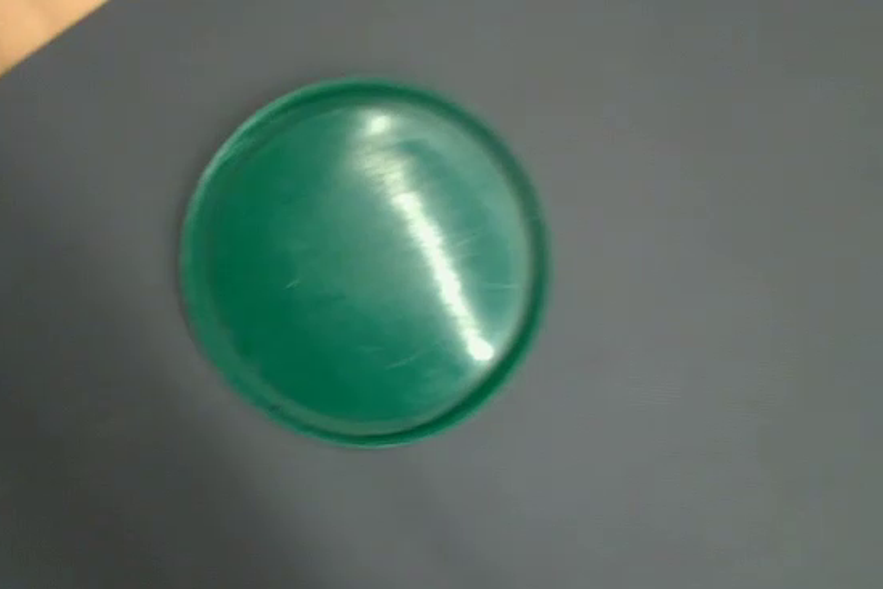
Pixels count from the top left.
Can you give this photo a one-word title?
Circle
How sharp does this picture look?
It looks a bit soft and blurry, without much fine detail.
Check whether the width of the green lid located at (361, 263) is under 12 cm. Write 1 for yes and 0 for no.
1
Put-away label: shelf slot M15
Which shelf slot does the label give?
Slot M15
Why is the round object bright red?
It isn't red; it's green.
